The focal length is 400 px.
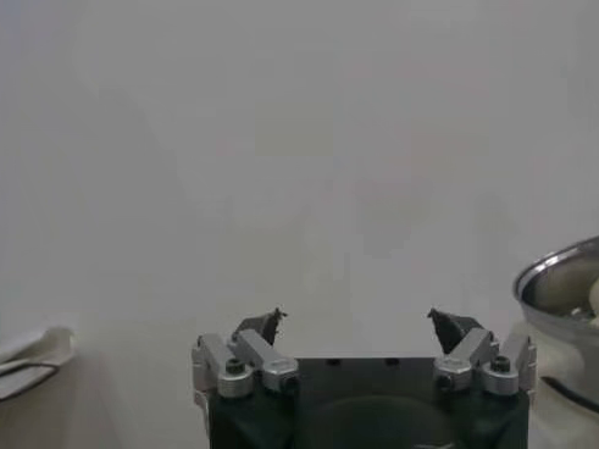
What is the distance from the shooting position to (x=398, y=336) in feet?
2.16

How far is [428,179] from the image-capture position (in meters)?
0.62

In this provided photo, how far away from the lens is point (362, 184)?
634 millimetres

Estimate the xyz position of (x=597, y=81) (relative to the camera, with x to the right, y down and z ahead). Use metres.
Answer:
(0.462, -0.223, 0.580)

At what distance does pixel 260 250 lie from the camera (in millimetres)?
664

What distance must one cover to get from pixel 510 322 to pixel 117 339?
2.178 ft

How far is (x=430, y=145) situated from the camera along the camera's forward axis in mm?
616

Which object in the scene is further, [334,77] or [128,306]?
[128,306]

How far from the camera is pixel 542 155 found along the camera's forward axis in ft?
1.97

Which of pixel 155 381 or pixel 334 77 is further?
pixel 155 381

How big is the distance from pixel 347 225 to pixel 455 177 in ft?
0.62

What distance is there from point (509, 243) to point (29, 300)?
31.83 inches

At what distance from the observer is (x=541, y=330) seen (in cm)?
32.7

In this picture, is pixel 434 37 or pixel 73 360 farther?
pixel 73 360

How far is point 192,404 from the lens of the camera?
0.72 m

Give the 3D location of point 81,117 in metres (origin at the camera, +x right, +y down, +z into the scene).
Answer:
(-0.347, -0.171, 0.672)

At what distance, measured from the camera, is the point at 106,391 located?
0.73 m

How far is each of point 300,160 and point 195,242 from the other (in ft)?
0.71

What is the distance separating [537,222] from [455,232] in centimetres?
13.2

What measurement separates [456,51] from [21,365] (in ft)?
2.75

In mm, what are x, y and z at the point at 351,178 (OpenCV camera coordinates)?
(84, -73, 635)
